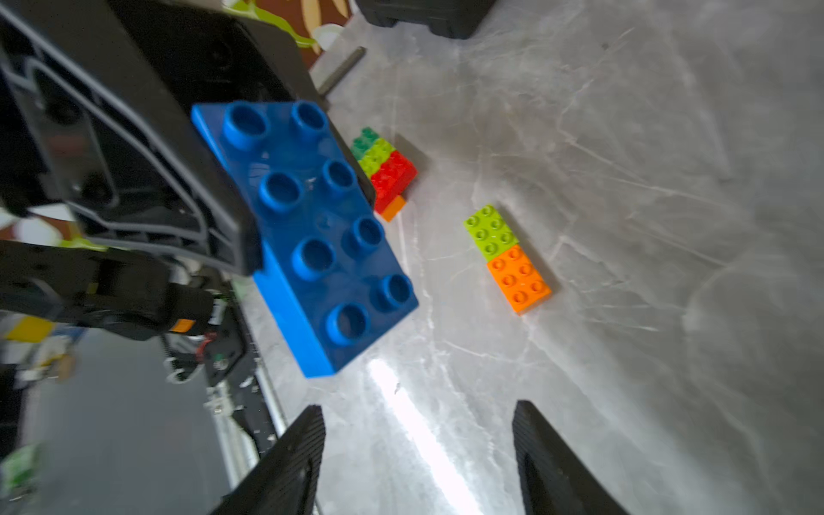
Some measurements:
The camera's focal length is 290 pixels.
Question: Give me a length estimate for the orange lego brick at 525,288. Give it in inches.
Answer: 1.9 in

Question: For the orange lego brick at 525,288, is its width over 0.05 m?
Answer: No

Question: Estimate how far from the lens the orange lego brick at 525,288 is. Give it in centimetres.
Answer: 23.9 cm

